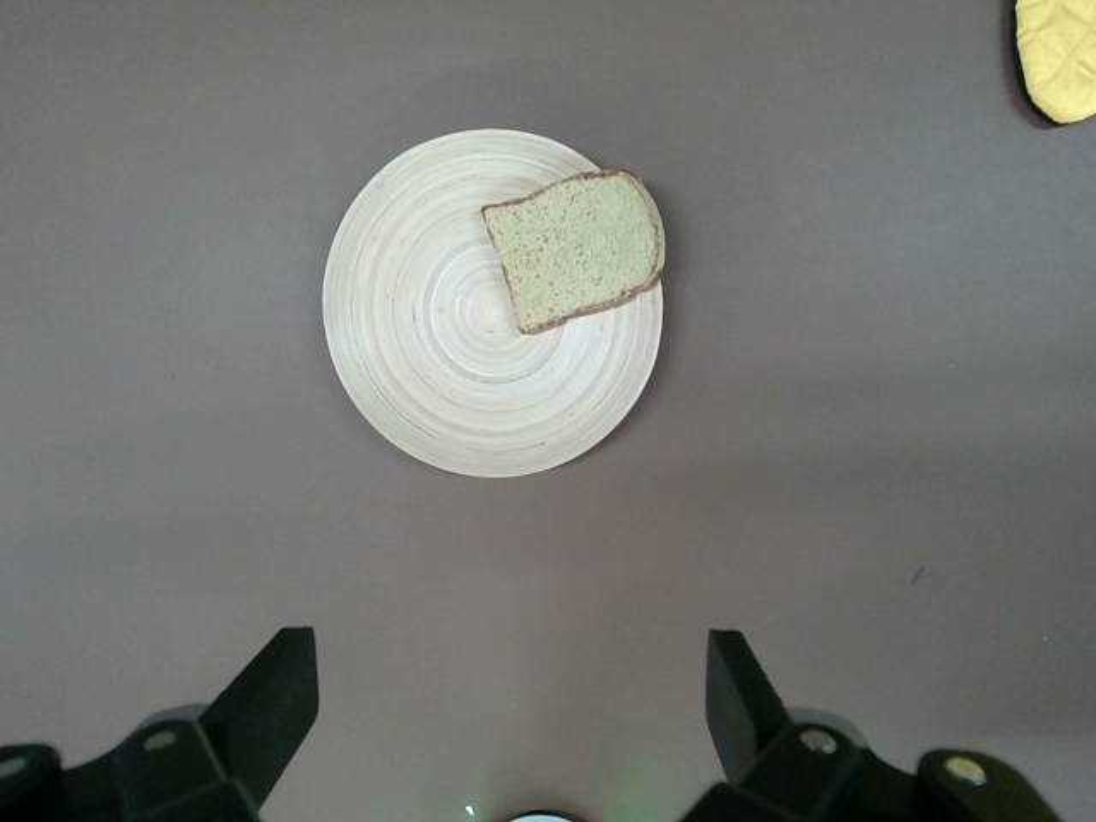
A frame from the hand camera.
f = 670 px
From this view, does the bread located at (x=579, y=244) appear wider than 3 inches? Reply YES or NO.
YES
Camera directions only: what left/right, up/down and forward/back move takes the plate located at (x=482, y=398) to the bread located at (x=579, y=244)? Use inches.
right by 3.5 inches / up by 5.0 inches / back by 2.4 inches
